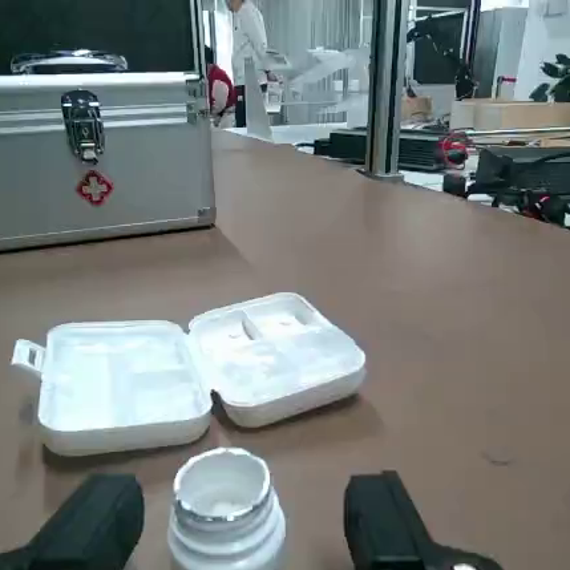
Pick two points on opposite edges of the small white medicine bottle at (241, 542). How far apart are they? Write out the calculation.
Actual size ≈ 3.0 cm
Edge pixels: (169, 542), (283, 542)
Size in pixels = 283 − 169 = 114 px
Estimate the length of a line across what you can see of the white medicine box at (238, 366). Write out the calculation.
Actual size ≈ 15.2 cm
Edge pixels: (40, 396), (361, 349)
Size in pixels = √((361 − 40)² + (396 − 349)²) = 324 px
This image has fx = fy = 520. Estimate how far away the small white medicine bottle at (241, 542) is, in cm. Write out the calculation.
Depth = focal length × actual size ÷ size in pixels = 520 × 3.0 ÷ 114 = 13.7 cm
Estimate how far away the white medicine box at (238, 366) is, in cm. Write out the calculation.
Depth = focal length × actual size ÷ size in pixels = 520 × 15.2 ÷ 324 = 24.4 cm
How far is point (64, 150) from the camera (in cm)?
48.2
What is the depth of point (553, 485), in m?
0.21
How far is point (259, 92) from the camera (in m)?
1.45
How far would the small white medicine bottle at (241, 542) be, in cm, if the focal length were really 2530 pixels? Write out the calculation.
Depth = focal length × actual size ÷ size in pixels = 2530 × 3.0 ÷ 114 = 66.6 cm
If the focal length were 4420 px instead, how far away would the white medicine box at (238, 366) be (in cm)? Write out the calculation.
Depth = focal length × actual size ÷ size in pixels = 4420 × 15.2 ÷ 324 = 207.4 cm
